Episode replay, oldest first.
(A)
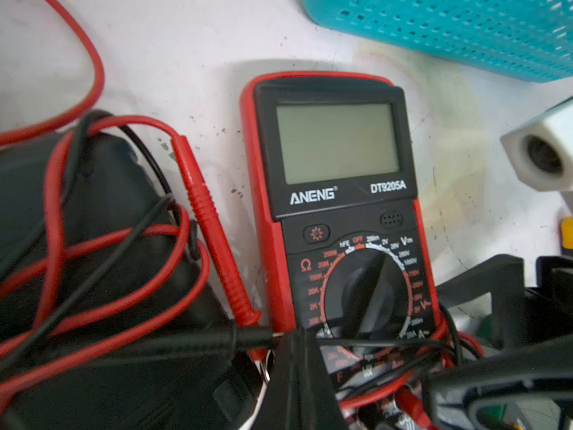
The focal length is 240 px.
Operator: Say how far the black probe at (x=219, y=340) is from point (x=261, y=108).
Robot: Approx. 0.088 m
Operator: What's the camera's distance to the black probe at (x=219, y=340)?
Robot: Approx. 0.085 m
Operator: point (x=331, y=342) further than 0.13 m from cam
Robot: No
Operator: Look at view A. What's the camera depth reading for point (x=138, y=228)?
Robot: Approx. 0.076 m
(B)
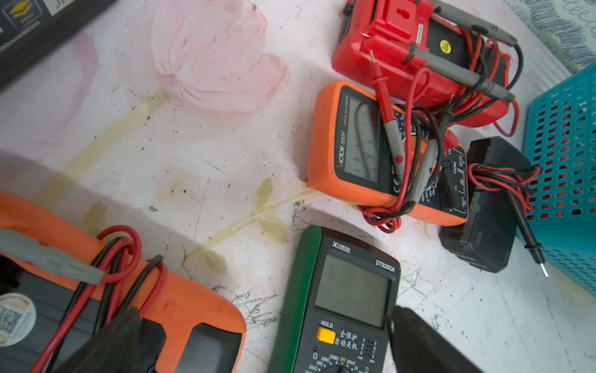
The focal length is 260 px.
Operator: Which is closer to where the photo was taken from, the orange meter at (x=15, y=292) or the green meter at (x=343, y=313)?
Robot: The orange meter
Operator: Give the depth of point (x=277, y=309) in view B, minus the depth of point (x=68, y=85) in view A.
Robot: 0.100 m
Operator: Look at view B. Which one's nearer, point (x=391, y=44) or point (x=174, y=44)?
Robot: Point (x=174, y=44)
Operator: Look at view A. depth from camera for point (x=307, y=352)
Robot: Approx. 0.081 m
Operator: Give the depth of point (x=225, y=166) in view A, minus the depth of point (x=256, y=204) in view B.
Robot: -0.080 m
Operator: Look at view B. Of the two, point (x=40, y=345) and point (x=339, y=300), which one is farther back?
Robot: Point (x=339, y=300)
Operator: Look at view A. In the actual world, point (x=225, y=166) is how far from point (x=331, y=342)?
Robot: Approx. 0.093 m
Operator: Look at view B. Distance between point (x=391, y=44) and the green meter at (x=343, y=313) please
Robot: Approx. 0.200 m
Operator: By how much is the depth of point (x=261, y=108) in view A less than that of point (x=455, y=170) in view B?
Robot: 0.160 m
